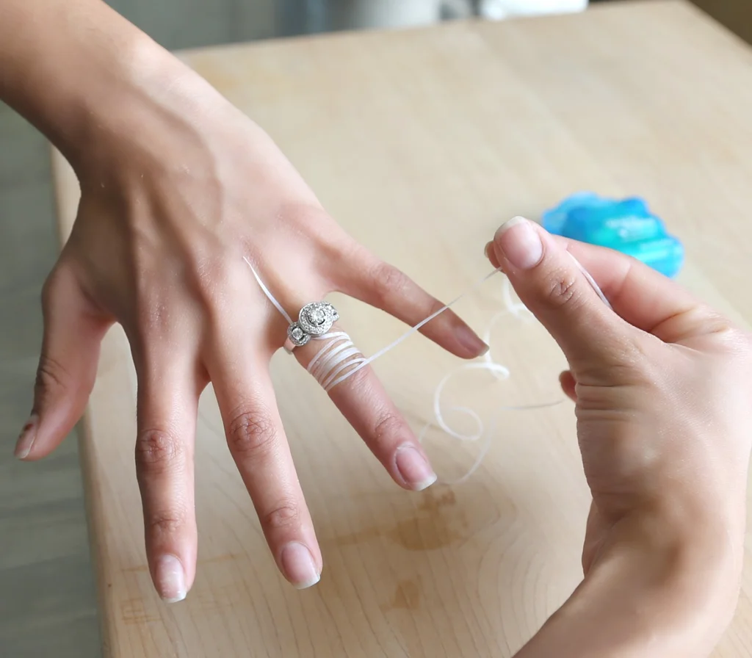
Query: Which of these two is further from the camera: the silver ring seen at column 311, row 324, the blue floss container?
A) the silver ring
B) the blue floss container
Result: B)
